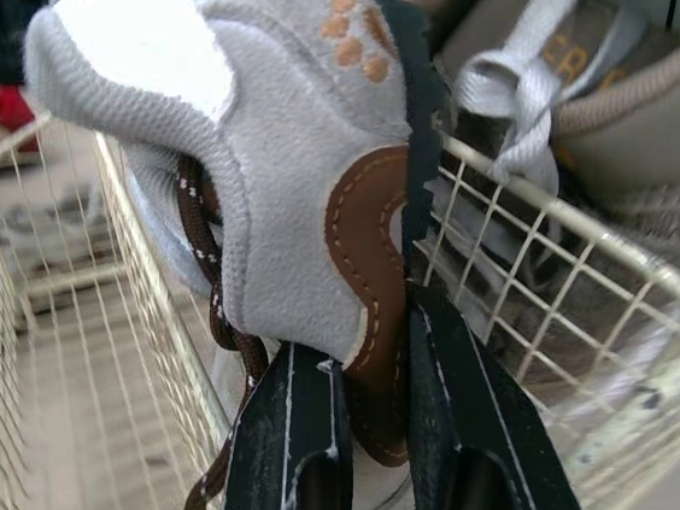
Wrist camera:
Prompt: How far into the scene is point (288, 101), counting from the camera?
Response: Estimated at 6.5 centimetres.

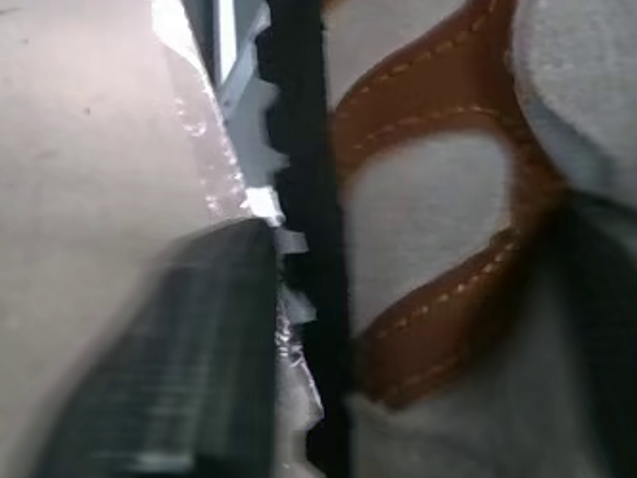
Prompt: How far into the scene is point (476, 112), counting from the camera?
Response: Estimated at 8.7 centimetres.

